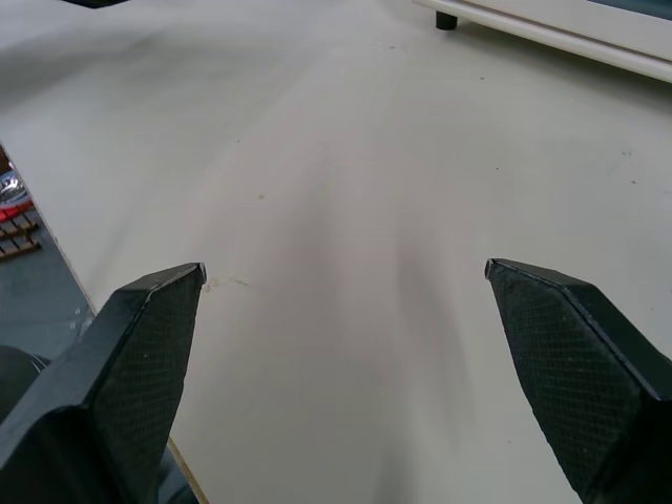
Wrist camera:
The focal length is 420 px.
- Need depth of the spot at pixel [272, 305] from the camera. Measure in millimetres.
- roughly 160 mm
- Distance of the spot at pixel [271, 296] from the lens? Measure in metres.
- roughly 0.164 m
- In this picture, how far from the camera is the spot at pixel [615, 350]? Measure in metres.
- roughly 0.061 m
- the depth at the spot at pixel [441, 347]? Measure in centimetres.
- roughly 14.9 cm
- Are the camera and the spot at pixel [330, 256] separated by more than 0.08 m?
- yep
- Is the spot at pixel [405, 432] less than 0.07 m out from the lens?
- nope
